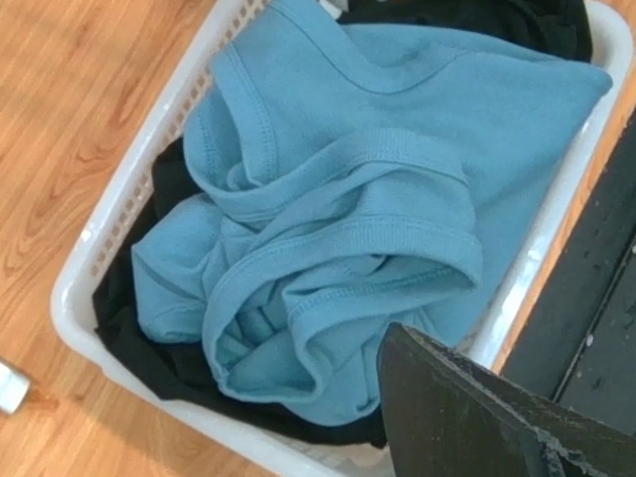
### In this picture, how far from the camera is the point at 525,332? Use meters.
0.592 m

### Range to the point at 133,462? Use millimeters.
576 mm

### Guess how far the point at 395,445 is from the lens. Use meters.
0.143 m

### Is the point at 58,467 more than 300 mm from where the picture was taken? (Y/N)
Y

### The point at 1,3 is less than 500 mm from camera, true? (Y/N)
N

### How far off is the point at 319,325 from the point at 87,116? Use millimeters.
366 mm

